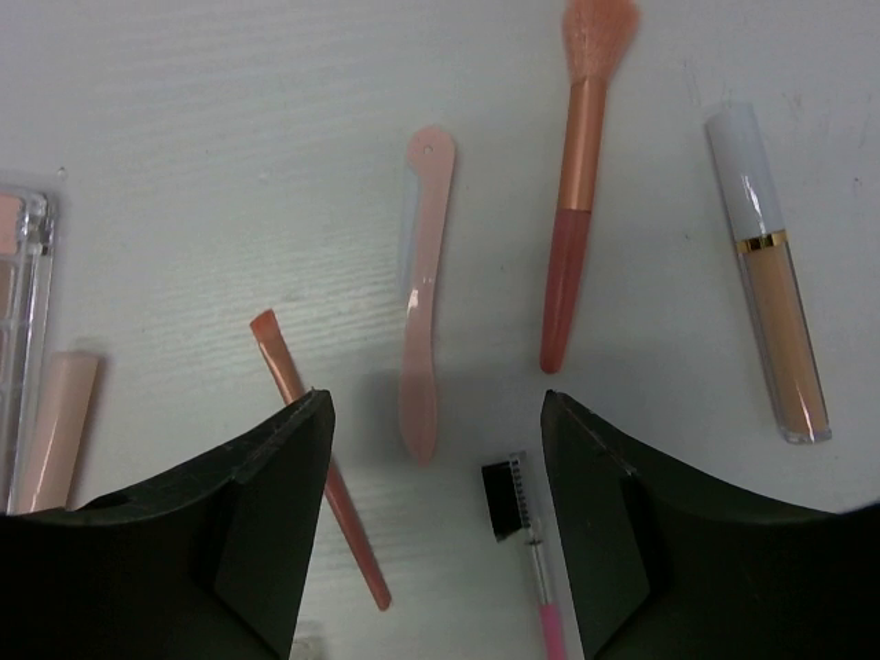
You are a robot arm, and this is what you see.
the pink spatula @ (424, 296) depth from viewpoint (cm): 17.1
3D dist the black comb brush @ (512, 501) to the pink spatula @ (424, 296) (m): 0.071
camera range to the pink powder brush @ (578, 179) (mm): 164
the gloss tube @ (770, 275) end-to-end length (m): 0.106
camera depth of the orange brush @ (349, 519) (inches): 6.9
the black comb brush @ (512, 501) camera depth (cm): 17.3
